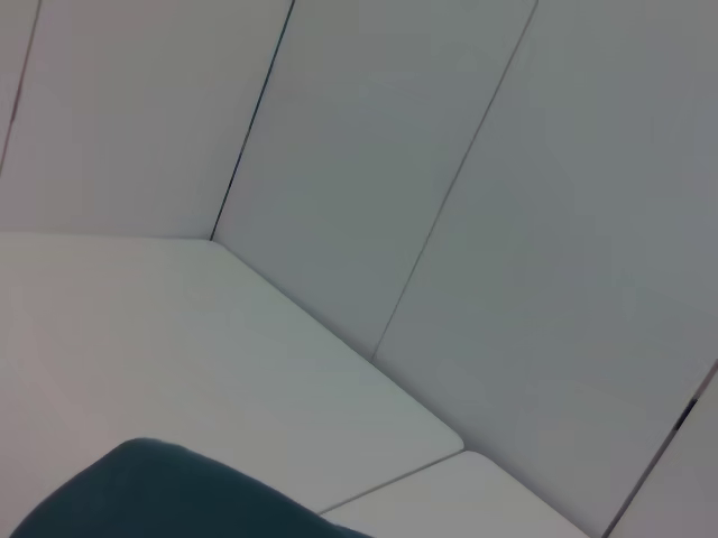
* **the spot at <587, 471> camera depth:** 843 mm
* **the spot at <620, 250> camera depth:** 813 mm
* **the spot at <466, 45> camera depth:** 931 mm
